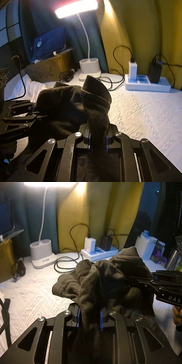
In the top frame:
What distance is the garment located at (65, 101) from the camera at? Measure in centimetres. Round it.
16 centimeters.
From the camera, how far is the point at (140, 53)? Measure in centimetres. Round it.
25 centimeters.
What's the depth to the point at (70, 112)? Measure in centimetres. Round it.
15 centimeters.
